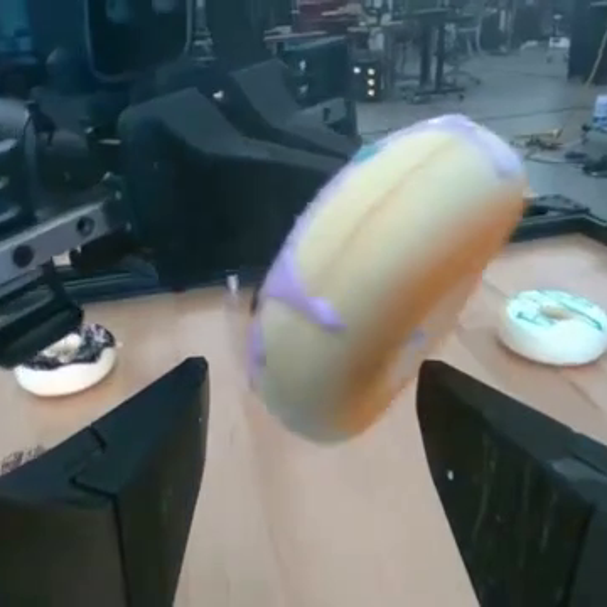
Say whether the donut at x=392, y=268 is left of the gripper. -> No.
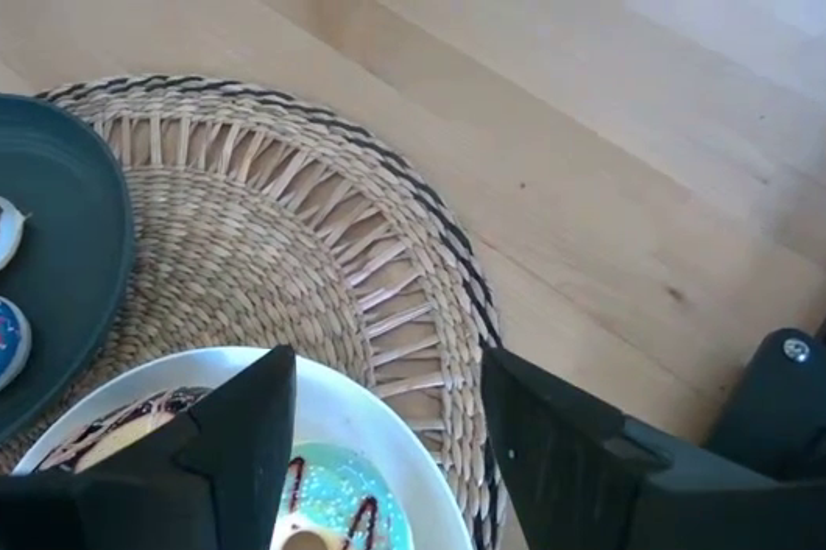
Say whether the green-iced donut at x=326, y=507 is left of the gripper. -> Yes.
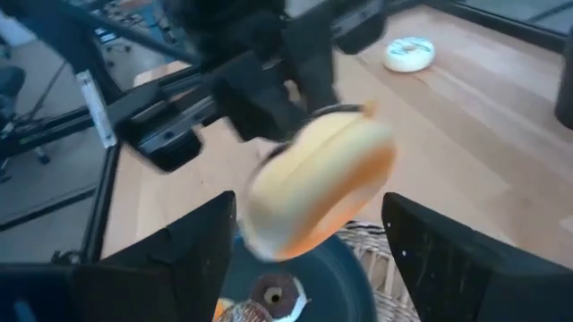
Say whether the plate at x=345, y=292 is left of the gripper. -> No.
